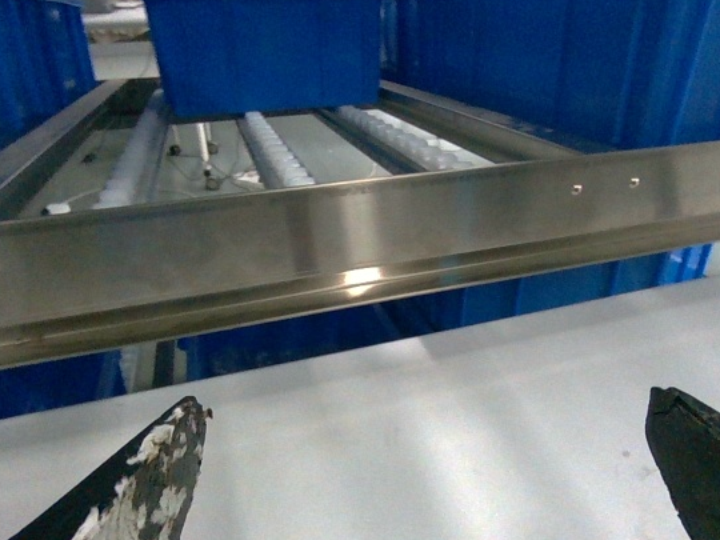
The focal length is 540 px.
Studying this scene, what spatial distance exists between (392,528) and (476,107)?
0.565 m

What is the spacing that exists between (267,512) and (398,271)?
7.66 inches

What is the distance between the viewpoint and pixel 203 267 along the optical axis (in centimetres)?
36.2

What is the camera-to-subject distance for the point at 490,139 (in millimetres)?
573

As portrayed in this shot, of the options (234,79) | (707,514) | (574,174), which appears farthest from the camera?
(234,79)

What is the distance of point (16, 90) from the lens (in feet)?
1.929

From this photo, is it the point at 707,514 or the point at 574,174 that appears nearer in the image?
the point at 707,514

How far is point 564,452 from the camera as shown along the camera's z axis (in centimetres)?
39.2

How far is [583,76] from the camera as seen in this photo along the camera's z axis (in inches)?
19.87

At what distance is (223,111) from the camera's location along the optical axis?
0.791 meters

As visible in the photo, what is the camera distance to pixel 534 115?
602 mm

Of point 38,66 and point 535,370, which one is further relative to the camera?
point 38,66

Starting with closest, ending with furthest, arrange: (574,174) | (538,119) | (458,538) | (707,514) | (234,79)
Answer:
(707,514) → (458,538) → (574,174) → (538,119) → (234,79)

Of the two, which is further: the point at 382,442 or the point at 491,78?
the point at 491,78

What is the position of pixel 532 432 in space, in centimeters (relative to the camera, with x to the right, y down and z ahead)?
(13.4, 12.8, 40.8)

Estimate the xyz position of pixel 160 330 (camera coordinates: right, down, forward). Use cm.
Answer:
(-13.8, 4.2, 37.4)

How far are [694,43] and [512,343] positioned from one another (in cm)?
28.9

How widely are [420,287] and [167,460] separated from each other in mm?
350

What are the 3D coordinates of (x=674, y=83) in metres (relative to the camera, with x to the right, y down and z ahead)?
(0.261, -0.156, 0.439)

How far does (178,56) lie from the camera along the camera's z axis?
0.747 metres

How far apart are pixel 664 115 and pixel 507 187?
17.2 cm

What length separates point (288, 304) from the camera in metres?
0.398

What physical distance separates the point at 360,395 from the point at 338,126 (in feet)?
1.602
